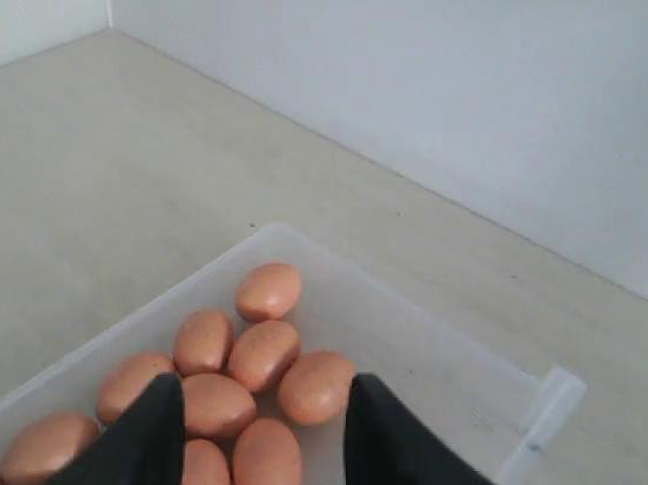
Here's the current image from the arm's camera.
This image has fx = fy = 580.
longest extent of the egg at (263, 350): 5 cm
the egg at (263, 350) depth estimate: 39 cm
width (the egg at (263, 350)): 4 cm
